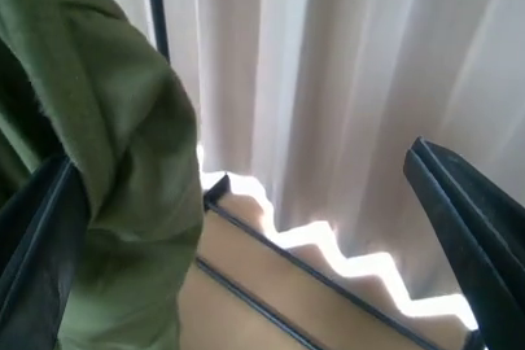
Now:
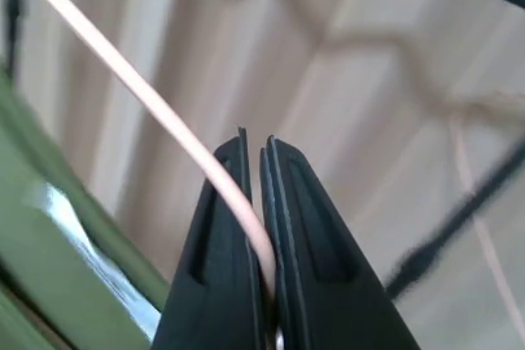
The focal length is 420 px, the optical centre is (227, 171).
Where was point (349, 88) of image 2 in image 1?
out of view
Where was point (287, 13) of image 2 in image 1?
out of view
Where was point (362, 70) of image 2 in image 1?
out of view
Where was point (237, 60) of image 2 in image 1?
out of view
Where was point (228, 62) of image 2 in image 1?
out of view
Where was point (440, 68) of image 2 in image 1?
out of view
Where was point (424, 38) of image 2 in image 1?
out of view
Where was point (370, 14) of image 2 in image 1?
out of view
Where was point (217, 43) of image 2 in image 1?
out of view
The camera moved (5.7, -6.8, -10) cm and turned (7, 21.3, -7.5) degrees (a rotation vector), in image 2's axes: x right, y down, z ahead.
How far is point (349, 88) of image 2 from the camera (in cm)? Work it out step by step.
In image 1: out of view, so can't triangulate
Estimated depth ≈ 63.7 cm
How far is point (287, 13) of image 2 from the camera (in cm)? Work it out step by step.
In image 1: out of view, so can't triangulate
Estimated depth ≈ 61.9 cm
